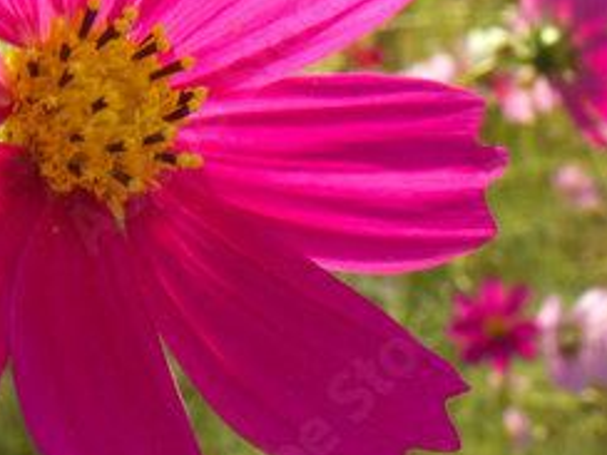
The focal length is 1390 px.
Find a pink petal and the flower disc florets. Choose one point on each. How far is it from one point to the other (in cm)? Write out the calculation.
Pink petal: at (108, 389), depth ~ 11.0 cm
Flower disc florets: at (100, 108), depth ~ 11.8 cm
Offset in the image plane ~ 2.3 cm
Depth offset = 11.8 - 11.0 = 0.8 cm
Straight-line distance = sqrt(offset in the image plane**2 + depth offset**2) = sqrt(2.3**2 + 0.8**2) = 2.4 cm
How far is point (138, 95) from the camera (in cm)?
12.0
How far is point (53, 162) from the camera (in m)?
0.12
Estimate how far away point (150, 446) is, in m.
0.11
